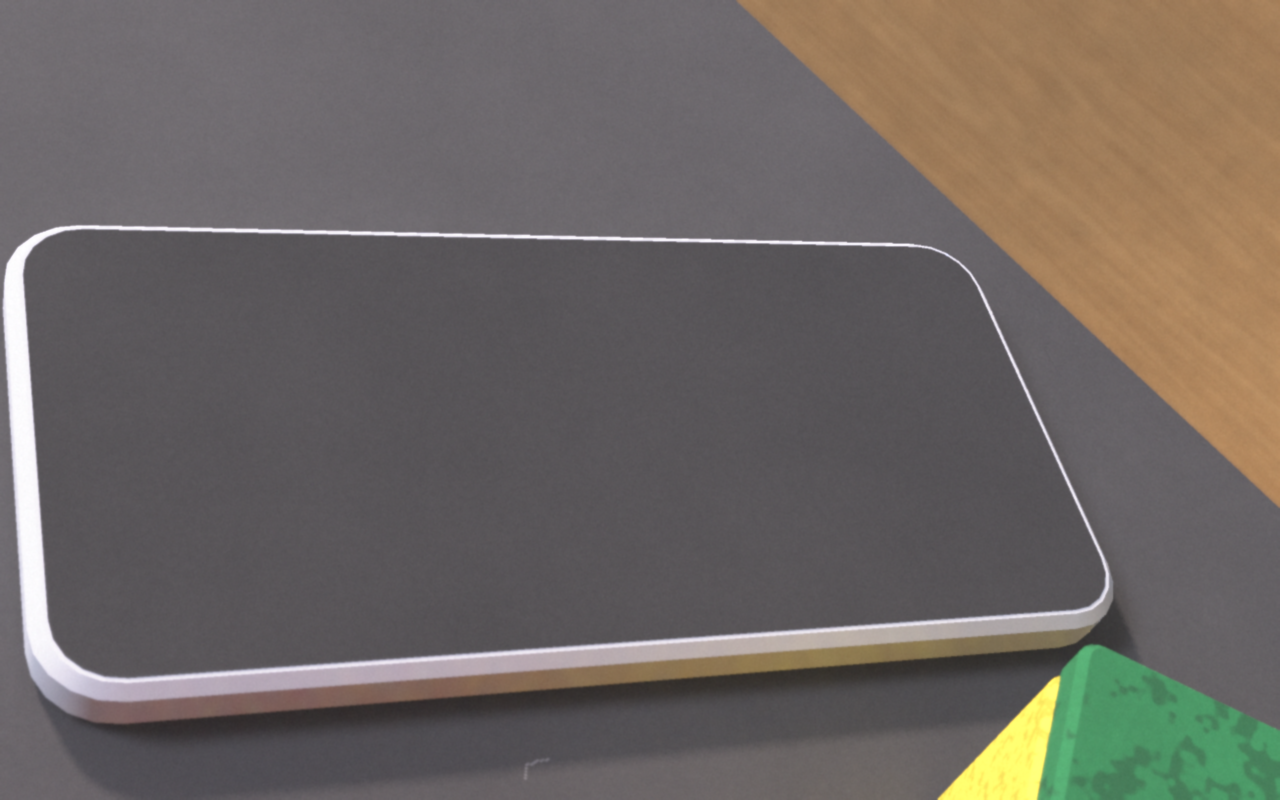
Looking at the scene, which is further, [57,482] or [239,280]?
[239,280]

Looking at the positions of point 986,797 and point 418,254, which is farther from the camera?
point 418,254

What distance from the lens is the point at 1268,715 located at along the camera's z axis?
25.0cm

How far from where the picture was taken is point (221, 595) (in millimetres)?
202

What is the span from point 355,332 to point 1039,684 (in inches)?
4.03

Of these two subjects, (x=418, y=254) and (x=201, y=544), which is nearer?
(x=201, y=544)

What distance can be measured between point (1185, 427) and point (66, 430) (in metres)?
0.169

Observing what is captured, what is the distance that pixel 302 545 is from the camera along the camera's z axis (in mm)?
210

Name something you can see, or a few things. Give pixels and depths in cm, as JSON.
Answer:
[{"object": "phone", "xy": [514, 466], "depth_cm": 22.6}]

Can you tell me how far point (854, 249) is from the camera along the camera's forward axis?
0.271m

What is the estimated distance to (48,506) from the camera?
0.203 m

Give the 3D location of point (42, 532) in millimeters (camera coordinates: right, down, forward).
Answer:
(-67, 15, 200)

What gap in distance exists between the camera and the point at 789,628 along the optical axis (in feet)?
0.735

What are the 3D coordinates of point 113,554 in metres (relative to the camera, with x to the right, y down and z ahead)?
(-0.059, 0.017, 0.201)

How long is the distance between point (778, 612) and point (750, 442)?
26 millimetres

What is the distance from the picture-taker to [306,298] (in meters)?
0.233

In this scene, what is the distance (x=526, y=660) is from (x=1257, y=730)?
0.082 m

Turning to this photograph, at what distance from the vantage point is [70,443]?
0.209 meters
